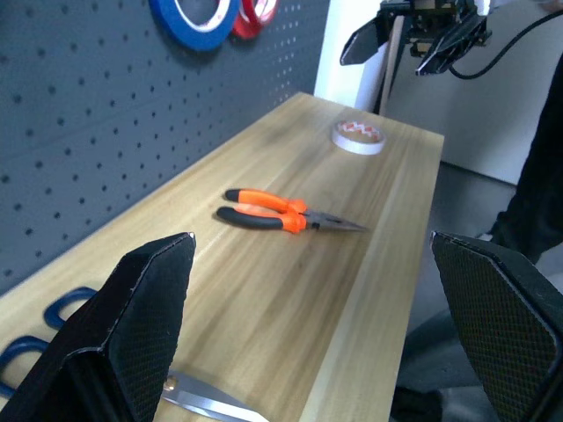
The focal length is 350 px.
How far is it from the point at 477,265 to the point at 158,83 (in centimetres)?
32.7

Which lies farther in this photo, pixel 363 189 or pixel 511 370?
pixel 363 189

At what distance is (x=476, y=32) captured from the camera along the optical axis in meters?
0.294

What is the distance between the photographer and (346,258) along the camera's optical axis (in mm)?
333

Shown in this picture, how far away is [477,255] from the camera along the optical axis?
8.1cm

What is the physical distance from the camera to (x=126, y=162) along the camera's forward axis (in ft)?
1.086

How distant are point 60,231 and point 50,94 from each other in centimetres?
11.6

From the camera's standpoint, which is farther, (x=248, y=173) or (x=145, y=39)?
(x=248, y=173)

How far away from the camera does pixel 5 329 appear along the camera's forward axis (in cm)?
23.5

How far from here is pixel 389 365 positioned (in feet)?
0.838

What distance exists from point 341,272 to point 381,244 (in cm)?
6.4

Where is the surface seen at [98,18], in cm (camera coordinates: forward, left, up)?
(25.1, 13.5, 14.5)

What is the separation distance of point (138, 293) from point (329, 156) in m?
0.440

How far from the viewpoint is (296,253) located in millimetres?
327

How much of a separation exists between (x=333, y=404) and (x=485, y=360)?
178mm

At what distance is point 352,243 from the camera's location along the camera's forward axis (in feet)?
1.145

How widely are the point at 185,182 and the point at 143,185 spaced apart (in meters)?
0.044

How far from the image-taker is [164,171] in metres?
0.387

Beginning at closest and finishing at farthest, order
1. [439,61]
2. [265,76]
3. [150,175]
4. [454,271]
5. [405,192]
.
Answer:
[454,271] < [439,61] < [150,175] < [405,192] < [265,76]

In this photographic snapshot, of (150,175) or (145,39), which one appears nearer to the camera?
(145,39)

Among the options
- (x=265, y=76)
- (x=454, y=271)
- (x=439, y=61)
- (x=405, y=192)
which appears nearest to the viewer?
(x=454, y=271)

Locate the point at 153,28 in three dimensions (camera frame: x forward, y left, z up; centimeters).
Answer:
(29.7, 11.2, 16.3)

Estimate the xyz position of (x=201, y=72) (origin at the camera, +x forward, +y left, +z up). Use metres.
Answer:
(0.379, 0.089, 0.157)
